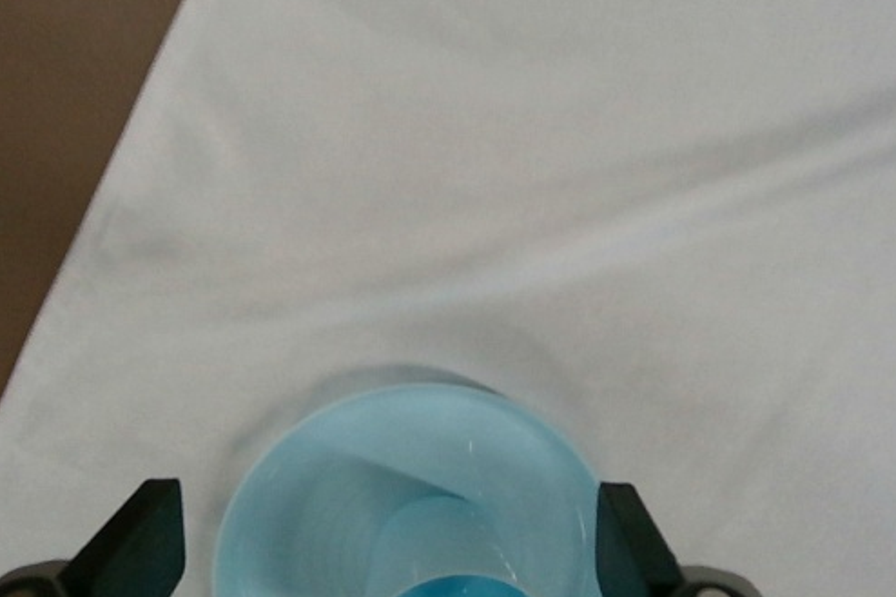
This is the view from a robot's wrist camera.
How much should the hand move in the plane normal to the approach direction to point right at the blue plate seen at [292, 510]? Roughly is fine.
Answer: To line the gripper up with the blue plate seen at [292, 510] in its own frame, it should move 0.05m to the left and 0.07m down.
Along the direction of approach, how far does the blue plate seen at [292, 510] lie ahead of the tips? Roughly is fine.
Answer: Ignoring sideways offset, the blue plate seen at [292, 510] is ahead of the fingertips along the gripper's axis by 0.15m.
